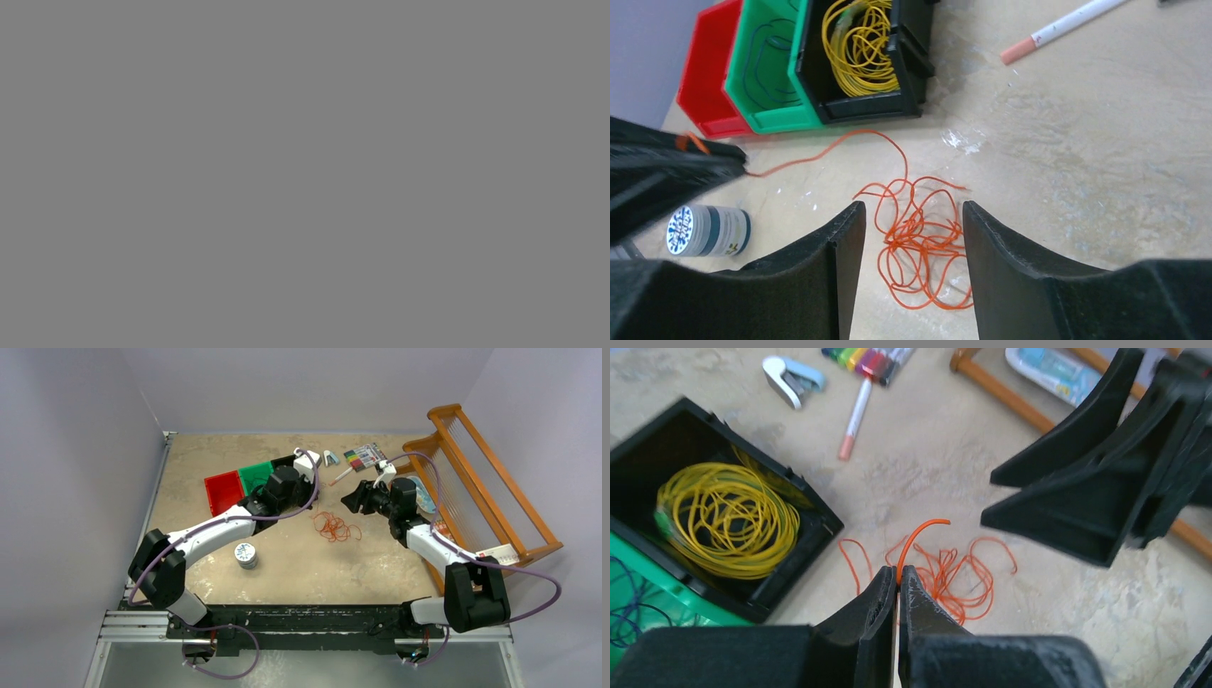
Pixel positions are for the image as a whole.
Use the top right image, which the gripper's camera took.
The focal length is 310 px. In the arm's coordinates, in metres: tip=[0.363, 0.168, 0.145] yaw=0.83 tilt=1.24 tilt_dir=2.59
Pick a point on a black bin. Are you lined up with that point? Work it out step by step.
Black bin: pixel (869, 109)
Going straight down, the gripper lands at: (990, 232)
Gap right in the image: about -0.101 m
Gap up in the image: about 0.123 m
Image right, in the arm's axes = (cos(yaw), sin(yaw)) = (cos(0.83), sin(0.83)) = (0.675, 0.738)
Image up, in the arm's axes = (-sin(yaw), cos(yaw)) = (-0.738, 0.675)
Move = gap right * image right + gap up * image up = -0.101 * (0.675, 0.738) + 0.123 * (-0.738, 0.675) = (-0.159, 0.008) m
Goal = tip + move = (0.363, 0.168) + (-0.159, 0.008) = (0.204, 0.176) m
Distance to move = sqrt((-0.159)^2 + 0.008^2) = 0.159 m
Lined up (within 0.02 m)? 0.159 >= 0.02, so no
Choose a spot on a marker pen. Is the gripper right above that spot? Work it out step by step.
Marker pen: pixel (1064, 29)
Going straight down, the gripper lands at: (990, 232)
Gap right in the image: about 0.080 m
Gap up in the image: about 0.166 m
Image right, in the arm's axes = (cos(yaw), sin(yaw)) = (cos(0.83), sin(0.83)) = (0.675, 0.738)
Image up, in the arm's axes = (-sin(yaw), cos(yaw)) = (-0.738, 0.675)
Move = gap right * image right + gap up * image up = 0.080 * (0.675, 0.738) + 0.166 * (-0.738, 0.675) = (-0.069, 0.171) m
Goal = tip + move = (0.363, 0.168) + (-0.069, 0.171) = (0.294, 0.339) m
Distance to move = sqrt((-0.069)^2 + 0.171^2) = 0.184 m
Lined up (within 0.02 m)? 0.184 >= 0.02, so no
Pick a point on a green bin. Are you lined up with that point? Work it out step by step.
Green bin: pixel (780, 121)
Going straight down, the gripper lands at: (990, 232)
Gap right in the image: about -0.230 m
Gap up in the image: about 0.139 m
Image right, in the arm's axes = (cos(yaw), sin(yaw)) = (cos(0.83), sin(0.83)) = (0.675, 0.738)
Image up, in the arm's axes = (-sin(yaw), cos(yaw)) = (-0.738, 0.675)
Move = gap right * image right + gap up * image up = -0.230 * (0.675, 0.738) + 0.139 * (-0.738, 0.675) = (-0.258, -0.076) m
Goal = tip + move = (0.363, 0.168) + (-0.258, -0.076) = (0.105, 0.092) m
Distance to move = sqrt((-0.258)^2 + (-0.076)^2) = 0.269 m
Lined up (within 0.02 m)? 0.269 >= 0.02, so no
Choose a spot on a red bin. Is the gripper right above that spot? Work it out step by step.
Red bin: pixel (718, 124)
Going straight down, the gripper lands at: (990, 232)
Gap right in the image: about -0.357 m
Gap up in the image: about 0.162 m
Image right, in the arm's axes = (cos(yaw), sin(yaw)) = (cos(0.83), sin(0.83)) = (0.675, 0.738)
Image up, in the arm's axes = (-sin(yaw), cos(yaw)) = (-0.738, 0.675)
Move = gap right * image right + gap up * image up = -0.357 * (0.675, 0.738) + 0.162 * (-0.738, 0.675) = (-0.361, -0.154) m
Goal = tip + move = (0.363, 0.168) + (-0.361, -0.154) = (0.002, 0.014) m
Distance to move = sqrt((-0.361)^2 + (-0.154)^2) = 0.392 m
Lined up (within 0.02 m)? 0.392 >= 0.02, so no
